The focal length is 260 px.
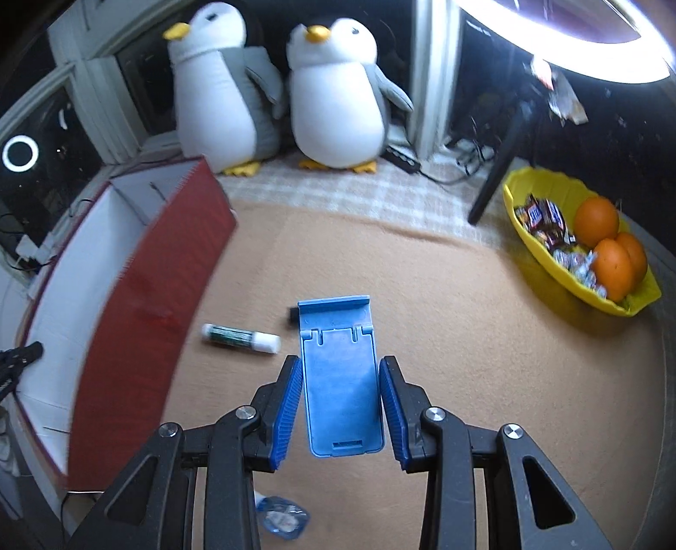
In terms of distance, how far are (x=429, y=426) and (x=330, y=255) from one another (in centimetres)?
20.8

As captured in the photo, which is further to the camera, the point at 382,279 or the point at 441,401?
the point at 382,279

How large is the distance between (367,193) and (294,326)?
0.185 metres

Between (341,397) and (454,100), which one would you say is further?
(454,100)

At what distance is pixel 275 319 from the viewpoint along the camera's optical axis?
23.0 cm

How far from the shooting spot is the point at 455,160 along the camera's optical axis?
13.63 inches

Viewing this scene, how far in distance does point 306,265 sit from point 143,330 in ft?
0.535

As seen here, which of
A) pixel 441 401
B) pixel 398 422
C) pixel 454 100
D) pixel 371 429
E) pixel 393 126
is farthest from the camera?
pixel 393 126

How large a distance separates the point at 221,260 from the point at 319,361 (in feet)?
0.662

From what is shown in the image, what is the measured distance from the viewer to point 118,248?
0.928 feet

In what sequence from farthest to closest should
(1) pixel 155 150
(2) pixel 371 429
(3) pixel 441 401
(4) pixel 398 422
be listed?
(1) pixel 155 150, (3) pixel 441 401, (2) pixel 371 429, (4) pixel 398 422

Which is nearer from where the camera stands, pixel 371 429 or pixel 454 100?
pixel 371 429

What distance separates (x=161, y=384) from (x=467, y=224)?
0.356 meters

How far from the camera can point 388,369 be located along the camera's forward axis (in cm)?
10.3

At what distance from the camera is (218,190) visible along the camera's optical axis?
24.3 cm

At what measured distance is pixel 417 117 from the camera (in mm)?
314

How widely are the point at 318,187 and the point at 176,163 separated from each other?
176 mm

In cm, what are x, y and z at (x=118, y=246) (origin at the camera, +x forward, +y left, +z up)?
(28.1, 31.2, 4.8)

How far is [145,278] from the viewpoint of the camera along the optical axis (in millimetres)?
166

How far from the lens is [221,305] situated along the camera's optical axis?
9.48 inches

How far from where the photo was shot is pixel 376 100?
262 mm

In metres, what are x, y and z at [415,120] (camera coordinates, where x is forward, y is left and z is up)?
(0.321, -0.108, 0.222)

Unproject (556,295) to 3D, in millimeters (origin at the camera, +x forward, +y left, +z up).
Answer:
(220, -242, -18)
